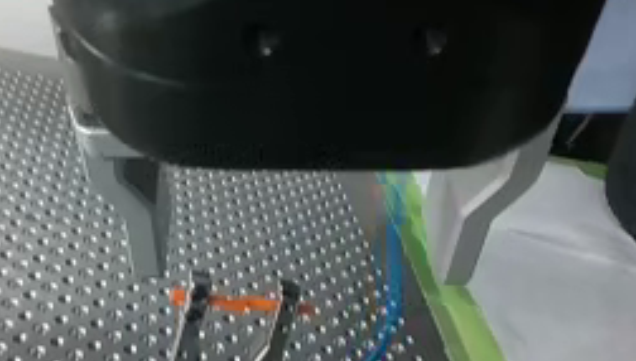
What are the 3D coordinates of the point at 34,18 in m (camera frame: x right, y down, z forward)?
(-0.347, -0.198, 0.926)

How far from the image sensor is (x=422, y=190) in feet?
2.387

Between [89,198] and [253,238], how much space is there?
12.5cm

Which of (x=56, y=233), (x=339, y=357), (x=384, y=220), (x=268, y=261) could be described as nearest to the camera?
(x=339, y=357)

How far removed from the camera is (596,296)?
661 millimetres

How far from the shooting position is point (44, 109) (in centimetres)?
67.4

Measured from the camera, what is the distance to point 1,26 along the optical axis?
93.3 cm

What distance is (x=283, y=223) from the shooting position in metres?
0.599

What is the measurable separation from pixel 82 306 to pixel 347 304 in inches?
7.02

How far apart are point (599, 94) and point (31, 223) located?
0.694 meters

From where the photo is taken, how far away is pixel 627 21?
42.67 inches

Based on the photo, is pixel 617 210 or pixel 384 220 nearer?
pixel 384 220

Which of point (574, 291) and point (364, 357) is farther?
point (574, 291)

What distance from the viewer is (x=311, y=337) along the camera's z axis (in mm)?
477

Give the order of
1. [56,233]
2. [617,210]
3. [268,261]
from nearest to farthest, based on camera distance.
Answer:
[56,233]
[268,261]
[617,210]

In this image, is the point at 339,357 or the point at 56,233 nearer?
the point at 339,357

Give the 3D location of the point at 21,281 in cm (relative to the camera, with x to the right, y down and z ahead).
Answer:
(-17.8, 6.0, 44.4)

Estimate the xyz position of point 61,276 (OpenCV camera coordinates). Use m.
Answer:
(-0.158, 0.059, 0.460)

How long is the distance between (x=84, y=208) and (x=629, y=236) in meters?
0.588

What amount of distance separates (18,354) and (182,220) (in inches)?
7.56

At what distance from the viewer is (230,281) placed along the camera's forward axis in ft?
1.659

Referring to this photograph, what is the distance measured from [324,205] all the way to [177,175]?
4.92 inches

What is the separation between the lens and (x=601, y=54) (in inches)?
38.61
